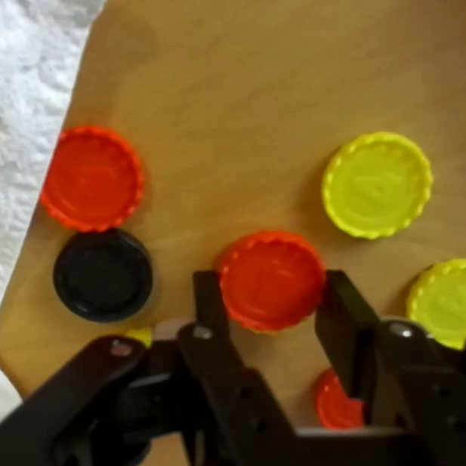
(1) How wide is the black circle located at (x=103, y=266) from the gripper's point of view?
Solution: 31mm
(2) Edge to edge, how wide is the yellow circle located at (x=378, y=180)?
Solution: 31mm
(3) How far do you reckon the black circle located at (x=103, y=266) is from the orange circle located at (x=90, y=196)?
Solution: 23mm
